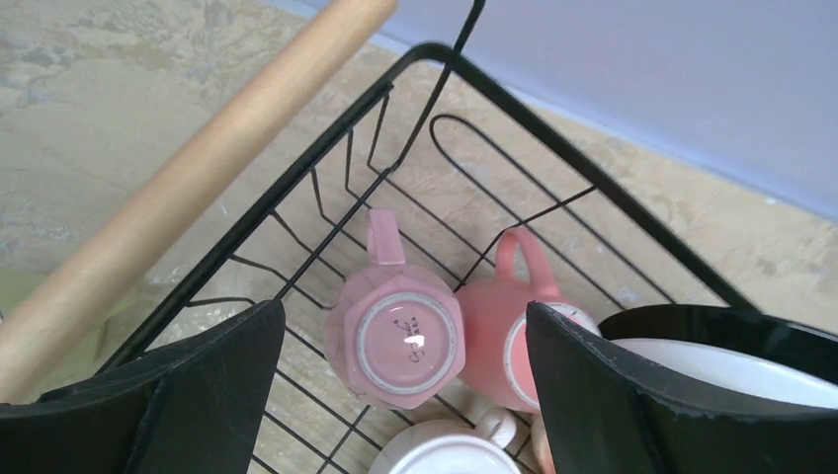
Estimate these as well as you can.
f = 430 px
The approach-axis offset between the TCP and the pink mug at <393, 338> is 2 cm.
